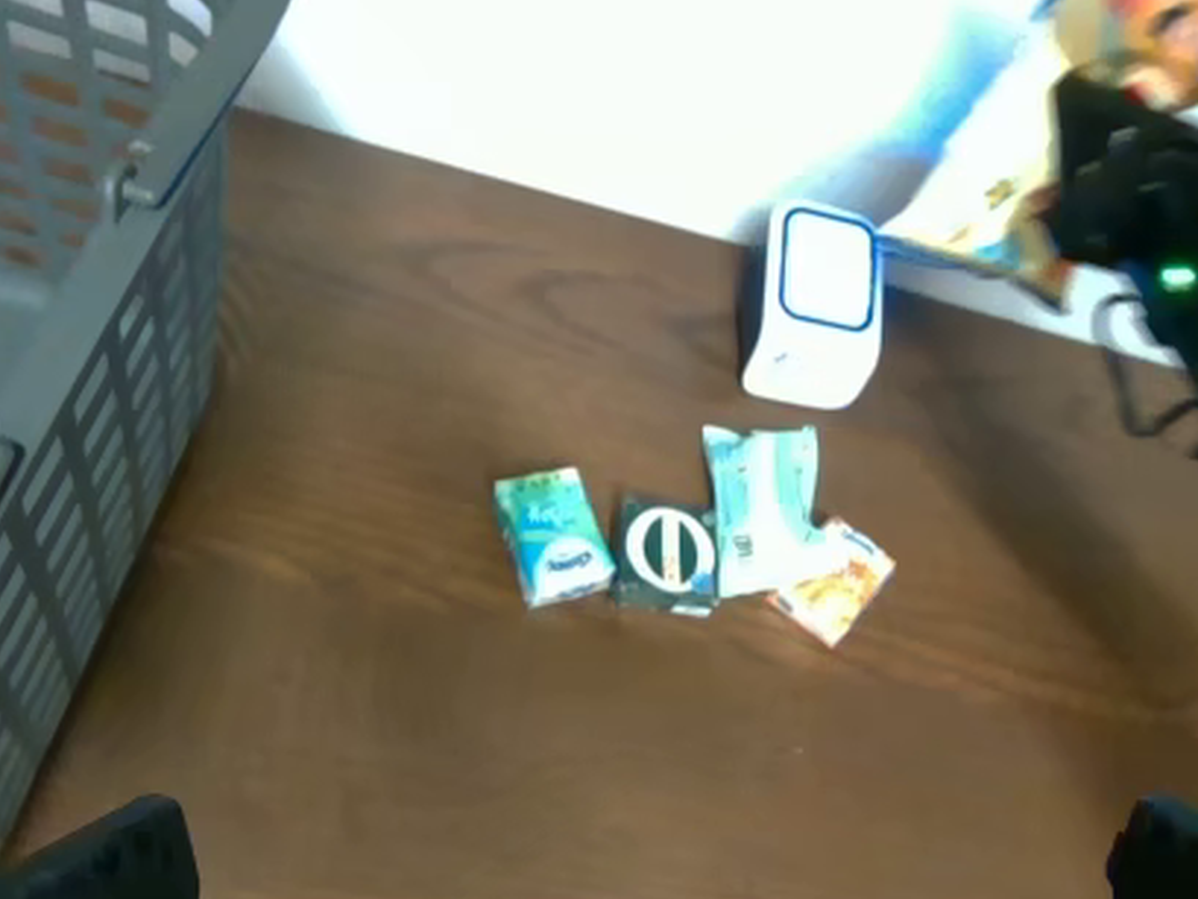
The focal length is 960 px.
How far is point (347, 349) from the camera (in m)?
0.603
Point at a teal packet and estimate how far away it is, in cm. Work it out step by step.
Location: (543, 510)
Endpoints: (532, 476), (574, 595)
Size in pixels = sqrt((574 - 532)**2 + (595 - 476)**2) = 126 px
Real size ~ 7.6 cm
Distance = focal length * real size / size in pixels = 960 * 7.6 / 126 = 57.9 cm
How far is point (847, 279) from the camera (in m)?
0.663
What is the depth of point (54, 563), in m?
0.331
